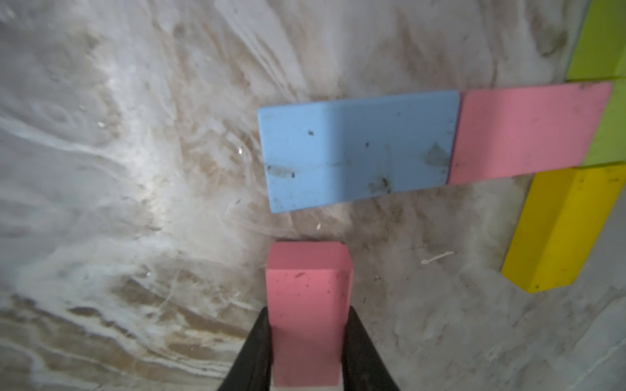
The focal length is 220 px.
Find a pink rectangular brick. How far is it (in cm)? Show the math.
Pixel: (309, 267)
Edge pixels: (268, 314), (348, 314)
Size in the image = 348 − 268 = 80 px
Physical size ≈ 2.8 cm
Distance = focal length × physical size / size in the image = 220 × 2.8 / 80 = 7.7 cm
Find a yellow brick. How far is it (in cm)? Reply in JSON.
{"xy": [544, 247], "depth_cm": 10.1}
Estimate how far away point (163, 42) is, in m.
0.06
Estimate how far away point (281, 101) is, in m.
0.07
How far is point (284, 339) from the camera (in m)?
0.08
